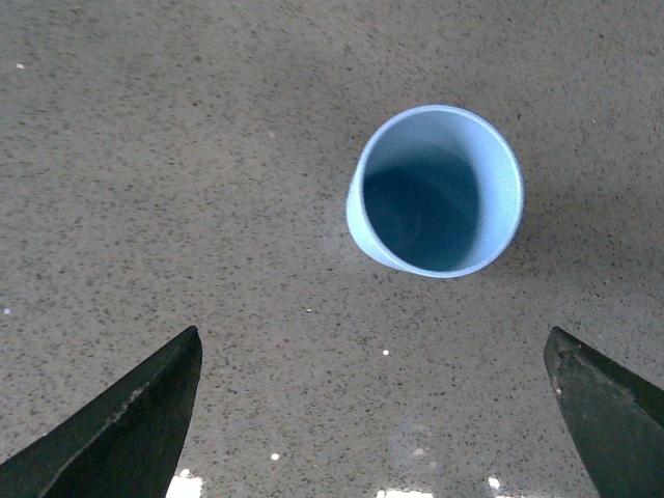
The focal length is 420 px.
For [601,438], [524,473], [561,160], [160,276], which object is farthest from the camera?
[561,160]

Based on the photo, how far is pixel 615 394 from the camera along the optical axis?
0.078 meters

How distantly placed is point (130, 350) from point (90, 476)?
22.4cm

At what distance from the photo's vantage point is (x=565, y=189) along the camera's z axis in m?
0.311

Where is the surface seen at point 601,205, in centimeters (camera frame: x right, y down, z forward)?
(20.7, -3.8, 31.4)

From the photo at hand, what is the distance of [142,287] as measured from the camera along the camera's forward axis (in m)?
0.267

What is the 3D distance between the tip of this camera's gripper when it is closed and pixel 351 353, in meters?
0.185

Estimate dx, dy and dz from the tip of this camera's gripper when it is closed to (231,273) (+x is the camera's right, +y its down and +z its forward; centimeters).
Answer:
(-7.5, -0.9, 17.2)

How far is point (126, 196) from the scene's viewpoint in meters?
0.269

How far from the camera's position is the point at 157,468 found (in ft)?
0.263

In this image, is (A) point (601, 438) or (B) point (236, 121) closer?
(A) point (601, 438)

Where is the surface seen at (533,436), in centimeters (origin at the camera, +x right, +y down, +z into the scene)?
(14.4, 12.9, 29.1)

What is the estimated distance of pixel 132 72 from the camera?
27.5 centimetres

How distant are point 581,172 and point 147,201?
316mm

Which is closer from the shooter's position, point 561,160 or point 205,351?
point 205,351

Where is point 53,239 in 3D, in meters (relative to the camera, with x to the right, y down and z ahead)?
(-0.177, -0.010, 0.261)

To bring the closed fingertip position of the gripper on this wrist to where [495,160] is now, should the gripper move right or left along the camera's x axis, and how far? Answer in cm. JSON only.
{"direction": "right", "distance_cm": 7.1}

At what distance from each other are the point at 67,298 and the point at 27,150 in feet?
0.323

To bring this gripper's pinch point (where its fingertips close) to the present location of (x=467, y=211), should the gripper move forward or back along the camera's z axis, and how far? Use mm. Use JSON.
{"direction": "forward", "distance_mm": 133}

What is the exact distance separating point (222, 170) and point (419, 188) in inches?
5.24

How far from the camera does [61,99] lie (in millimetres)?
268

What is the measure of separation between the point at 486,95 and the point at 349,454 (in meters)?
0.275

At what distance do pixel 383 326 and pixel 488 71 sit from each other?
0.679 feet

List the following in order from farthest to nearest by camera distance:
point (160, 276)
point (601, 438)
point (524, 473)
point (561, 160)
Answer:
point (561, 160), point (524, 473), point (160, 276), point (601, 438)

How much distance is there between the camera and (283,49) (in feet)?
0.953

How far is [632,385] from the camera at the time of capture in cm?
7.7

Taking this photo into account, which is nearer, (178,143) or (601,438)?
(601,438)
